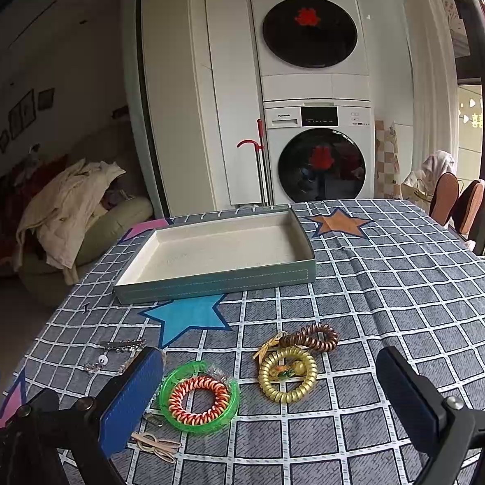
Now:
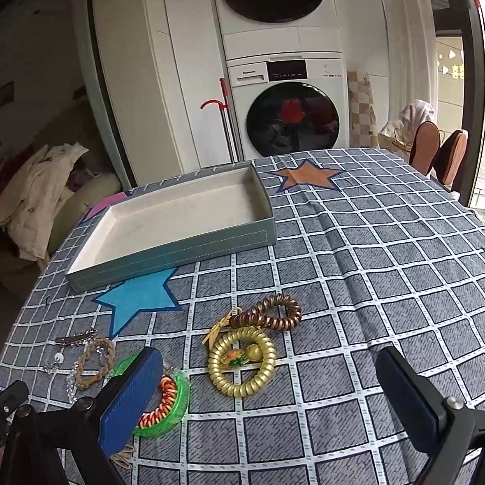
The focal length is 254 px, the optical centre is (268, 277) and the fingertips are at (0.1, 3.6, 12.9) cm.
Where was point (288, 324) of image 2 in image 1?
[327, 347]
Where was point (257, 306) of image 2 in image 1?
[301, 331]
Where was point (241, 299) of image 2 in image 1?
[286, 325]
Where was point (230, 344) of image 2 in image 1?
[278, 360]
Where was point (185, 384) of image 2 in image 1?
[237, 390]
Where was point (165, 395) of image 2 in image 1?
[218, 398]
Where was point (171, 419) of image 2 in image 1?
[222, 419]
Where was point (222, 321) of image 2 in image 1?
[271, 342]
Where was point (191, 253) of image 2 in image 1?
[239, 283]
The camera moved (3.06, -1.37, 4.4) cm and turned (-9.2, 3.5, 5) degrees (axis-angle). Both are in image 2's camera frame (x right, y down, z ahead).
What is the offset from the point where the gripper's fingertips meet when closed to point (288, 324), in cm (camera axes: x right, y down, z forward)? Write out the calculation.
In image 1: (327, 347)
Lens distortion: too large to triangulate
Depth ≈ 20.5 cm
Right of the camera = (x - centre x) * depth / focal length = (288 - 268) * 20.5 / 254 = 1.6 cm
Down from the camera = (y - centre y) * depth / focal length = (324 - 277) * 20.5 / 254 = 3.8 cm
Offset = (right, down, depth) - fingertips = (1.6, 3.8, 20.5) - (0.1, 3.6, 12.9) = (1.5, 0.2, 7.6) cm
Between the fingers? no
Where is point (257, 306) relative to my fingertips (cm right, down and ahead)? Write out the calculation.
In image 1: (301, 331)
Lens distortion: small
Corrected for the turn = (301, 331) rotated by (9.2, -3.5, -5) degrees = (288, 287)
Shift in x = 288 - 257 = 31 px
Pixels from centre = 288 - 268 = 20 px
Depth = (focal length * move right - pixels from centre * move ahead) / shift = (254 * 3.06 - 20 * 4.4) / 31 = (777.24 - 88) / 31 = 689.24 / 31 = 22.2 cm
Right of the camera = (x - centre x) * depth / focal length = (257 - 268) * 22.2 / 254 = -1.0 cm
Down from the camera = (y - centre y) * depth / focal length = (306 - 277) * 22.2 / 254 = 2.5 cm
Offset = (right, down, depth) - fingertips = (-1.0, 2.5, 22.2) - (0.1, 3.6, 12.9) = (-1.1, -1.1, 9.3) cm
Between the fingers? no
